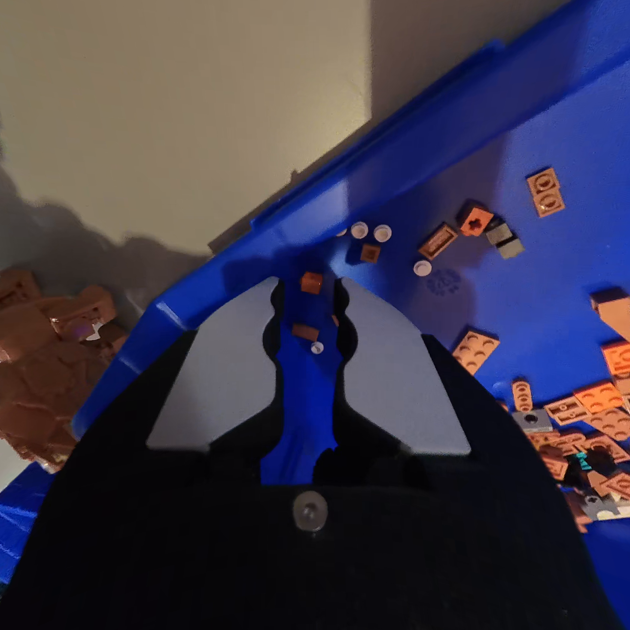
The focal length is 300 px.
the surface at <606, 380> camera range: 15.5 cm
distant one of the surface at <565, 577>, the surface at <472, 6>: the surface at <472, 6>
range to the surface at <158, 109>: 13.1 cm
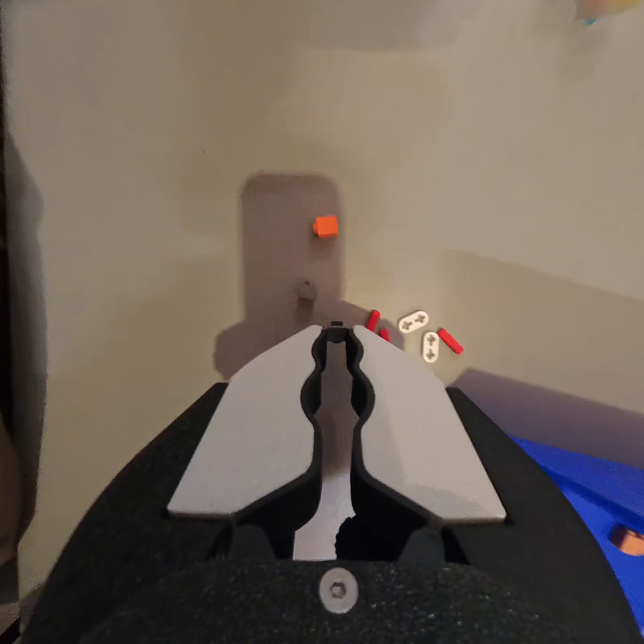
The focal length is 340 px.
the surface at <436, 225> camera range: 17.2 cm
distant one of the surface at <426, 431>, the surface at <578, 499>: the surface at <578, 499>
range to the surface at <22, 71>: 17.4 cm
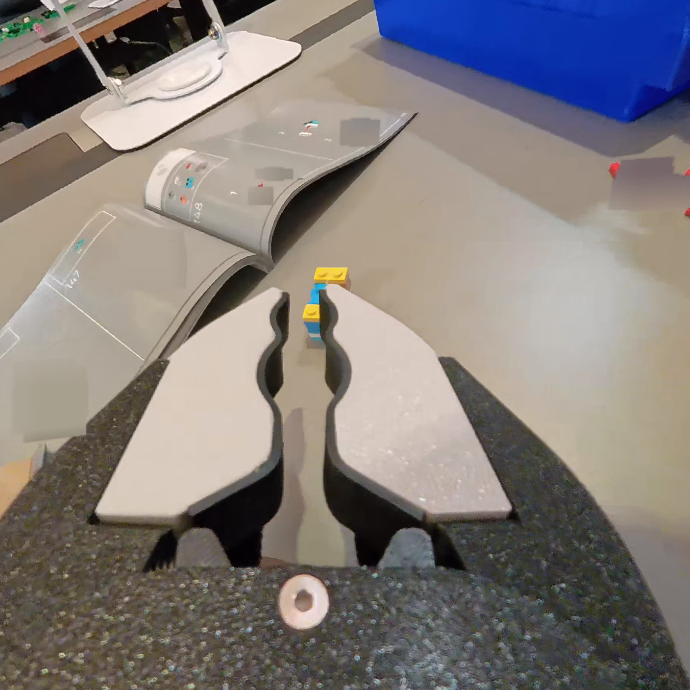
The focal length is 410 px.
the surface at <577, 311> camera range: 19.2 cm
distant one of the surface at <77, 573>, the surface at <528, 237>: the surface at <528, 237>
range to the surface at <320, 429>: 18.0 cm
